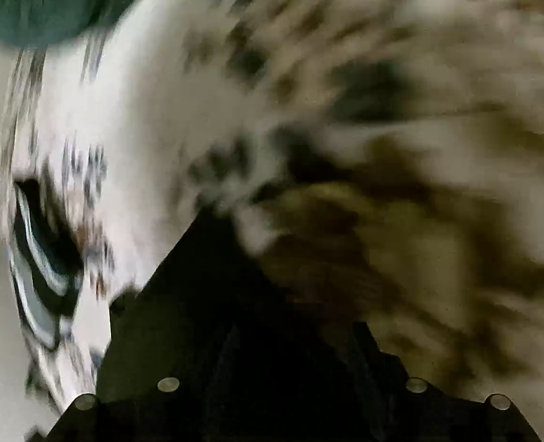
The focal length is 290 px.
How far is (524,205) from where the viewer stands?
0.288 ft

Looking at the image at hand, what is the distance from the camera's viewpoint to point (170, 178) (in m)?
0.206

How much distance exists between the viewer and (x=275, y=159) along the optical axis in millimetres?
153

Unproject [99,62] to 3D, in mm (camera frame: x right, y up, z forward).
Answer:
(-217, 202, 280)

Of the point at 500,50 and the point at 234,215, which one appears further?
the point at 234,215

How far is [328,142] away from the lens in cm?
13.6

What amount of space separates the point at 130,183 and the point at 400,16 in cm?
23.9

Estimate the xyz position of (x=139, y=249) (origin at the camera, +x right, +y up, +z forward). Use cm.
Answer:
(-11.7, -2.3, 23.8)

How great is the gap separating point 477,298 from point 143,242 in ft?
0.785

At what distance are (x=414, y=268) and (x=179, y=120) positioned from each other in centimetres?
18.1

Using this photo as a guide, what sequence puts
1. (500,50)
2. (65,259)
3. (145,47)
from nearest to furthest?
1. (500,50)
2. (145,47)
3. (65,259)

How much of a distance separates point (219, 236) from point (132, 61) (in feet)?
0.683

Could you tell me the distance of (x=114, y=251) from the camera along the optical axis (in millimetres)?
268

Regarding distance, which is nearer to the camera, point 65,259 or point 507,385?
point 507,385

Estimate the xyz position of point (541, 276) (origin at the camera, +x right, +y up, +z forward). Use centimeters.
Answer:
(11.7, -2.0, 8.5)

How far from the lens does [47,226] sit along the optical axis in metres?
0.329

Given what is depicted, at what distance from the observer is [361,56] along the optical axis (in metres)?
0.121

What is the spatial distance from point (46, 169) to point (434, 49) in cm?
54.8

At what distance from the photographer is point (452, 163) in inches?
4.08

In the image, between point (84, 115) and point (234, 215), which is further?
point (84, 115)

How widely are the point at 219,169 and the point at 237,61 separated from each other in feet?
0.232

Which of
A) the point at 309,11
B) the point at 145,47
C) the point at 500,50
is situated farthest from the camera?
the point at 145,47

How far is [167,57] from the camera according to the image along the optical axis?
8.10 inches
